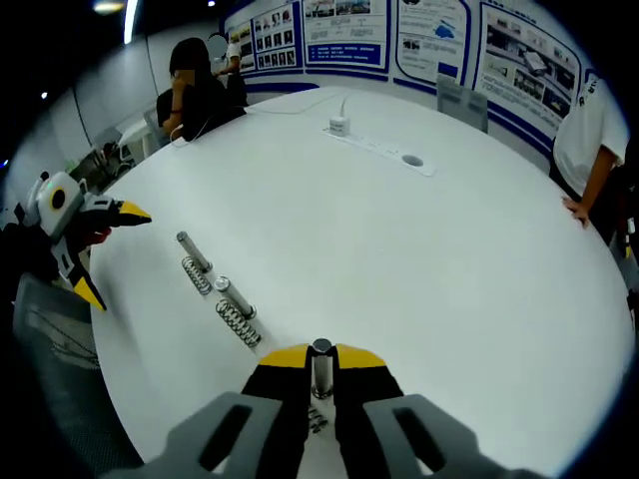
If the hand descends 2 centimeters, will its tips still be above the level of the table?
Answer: yep
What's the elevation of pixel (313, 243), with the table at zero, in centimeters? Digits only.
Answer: 0.0
